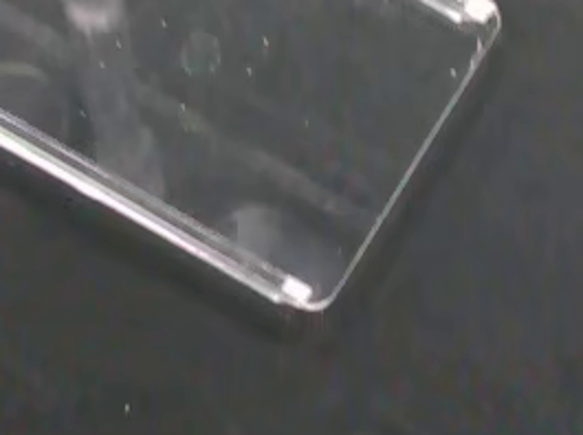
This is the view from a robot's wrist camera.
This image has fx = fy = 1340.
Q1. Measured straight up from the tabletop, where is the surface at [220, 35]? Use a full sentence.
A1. Relative to the tabletop, the height of the surface at [220, 35] is 0.0 inches.

